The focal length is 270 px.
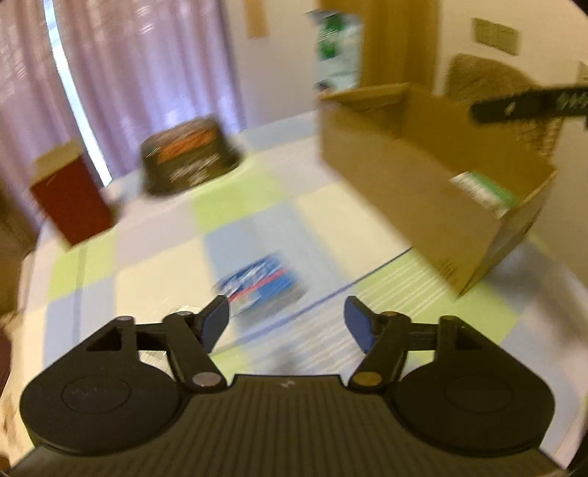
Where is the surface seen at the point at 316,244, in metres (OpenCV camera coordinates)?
(0.037, 0.014, 0.349)

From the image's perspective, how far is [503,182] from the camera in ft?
1.082

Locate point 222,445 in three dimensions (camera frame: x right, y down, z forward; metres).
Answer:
(-0.012, 0.040, 0.039)

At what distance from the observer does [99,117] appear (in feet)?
3.340

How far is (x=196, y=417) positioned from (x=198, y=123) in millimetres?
491

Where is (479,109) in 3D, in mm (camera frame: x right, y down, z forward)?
(130, -85, 139)

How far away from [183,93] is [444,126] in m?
1.211

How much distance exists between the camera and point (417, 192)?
0.901 feet

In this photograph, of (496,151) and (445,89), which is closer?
(496,151)

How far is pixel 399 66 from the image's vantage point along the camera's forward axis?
0.682 metres

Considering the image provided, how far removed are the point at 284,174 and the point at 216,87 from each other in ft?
3.428

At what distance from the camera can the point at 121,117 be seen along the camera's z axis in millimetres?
1081

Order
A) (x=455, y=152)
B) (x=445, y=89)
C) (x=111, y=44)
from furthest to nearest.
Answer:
(x=111, y=44), (x=445, y=89), (x=455, y=152)

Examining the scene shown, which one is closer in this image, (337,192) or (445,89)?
(337,192)

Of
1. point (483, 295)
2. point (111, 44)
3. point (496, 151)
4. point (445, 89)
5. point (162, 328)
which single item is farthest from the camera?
point (111, 44)

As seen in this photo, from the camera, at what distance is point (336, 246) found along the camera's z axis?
1.131ft

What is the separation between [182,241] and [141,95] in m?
1.132

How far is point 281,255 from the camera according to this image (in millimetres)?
341

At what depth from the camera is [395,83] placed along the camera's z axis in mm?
718

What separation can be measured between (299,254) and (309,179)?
160 mm

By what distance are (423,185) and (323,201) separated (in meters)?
0.172

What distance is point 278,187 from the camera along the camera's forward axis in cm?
43.7

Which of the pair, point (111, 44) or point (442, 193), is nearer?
point (442, 193)
